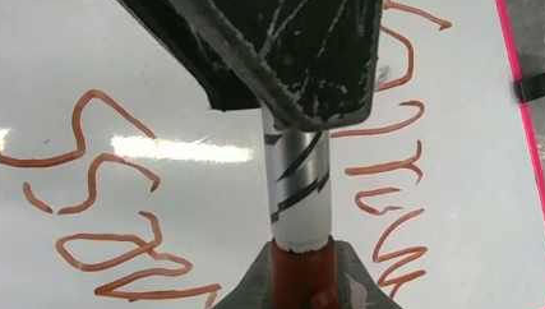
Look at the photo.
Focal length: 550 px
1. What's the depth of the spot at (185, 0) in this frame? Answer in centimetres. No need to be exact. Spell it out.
Six centimetres
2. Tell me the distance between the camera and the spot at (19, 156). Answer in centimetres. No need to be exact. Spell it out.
Twenty-two centimetres
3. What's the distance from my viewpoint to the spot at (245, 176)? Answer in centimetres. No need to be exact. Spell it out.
Twenty-five centimetres
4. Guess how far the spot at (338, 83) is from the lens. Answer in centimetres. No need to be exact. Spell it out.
Eight centimetres
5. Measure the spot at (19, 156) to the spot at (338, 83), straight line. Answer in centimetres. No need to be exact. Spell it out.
Seventeen centimetres
